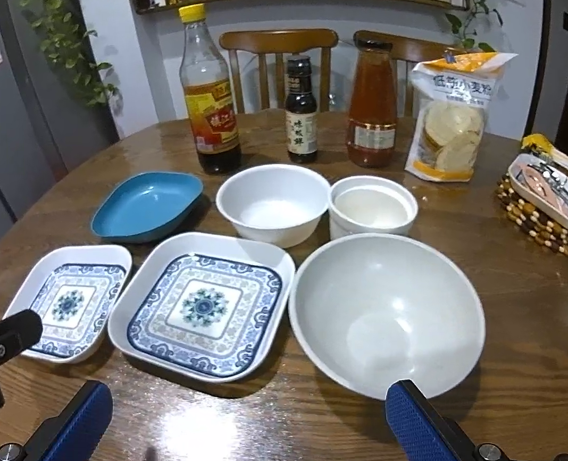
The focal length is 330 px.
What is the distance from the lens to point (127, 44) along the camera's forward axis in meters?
1.117

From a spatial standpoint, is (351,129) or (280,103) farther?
(280,103)

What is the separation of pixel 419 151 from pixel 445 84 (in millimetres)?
107

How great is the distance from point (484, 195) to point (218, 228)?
38.3 centimetres

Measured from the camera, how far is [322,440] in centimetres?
19.1

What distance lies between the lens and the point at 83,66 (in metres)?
1.068

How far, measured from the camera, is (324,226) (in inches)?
14.50

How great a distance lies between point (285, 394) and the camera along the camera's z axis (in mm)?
220

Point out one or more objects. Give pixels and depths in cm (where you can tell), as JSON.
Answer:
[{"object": "medium white bowl", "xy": [273, 204], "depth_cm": 38.6}, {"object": "small white cup-bowl", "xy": [373, 212], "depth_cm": 34.0}, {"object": "large white bowl", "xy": [386, 315], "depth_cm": 26.2}, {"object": "blue dish", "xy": [147, 207], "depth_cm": 40.7}, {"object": "flour bag", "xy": [452, 120], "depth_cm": 38.6}, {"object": "beaded basket", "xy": [543, 208]}]

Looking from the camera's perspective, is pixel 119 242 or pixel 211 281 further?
pixel 119 242

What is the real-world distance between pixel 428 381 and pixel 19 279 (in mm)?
472

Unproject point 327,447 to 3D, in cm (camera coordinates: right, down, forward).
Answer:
(3.4, 14.6, 18.7)

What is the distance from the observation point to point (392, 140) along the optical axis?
44.1cm

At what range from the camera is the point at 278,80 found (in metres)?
1.213

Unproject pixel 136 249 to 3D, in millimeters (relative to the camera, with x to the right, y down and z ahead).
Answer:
(-171, 18, 354)

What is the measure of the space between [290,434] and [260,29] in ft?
4.719

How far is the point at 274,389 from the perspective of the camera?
22.4 centimetres

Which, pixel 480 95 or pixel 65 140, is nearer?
pixel 480 95
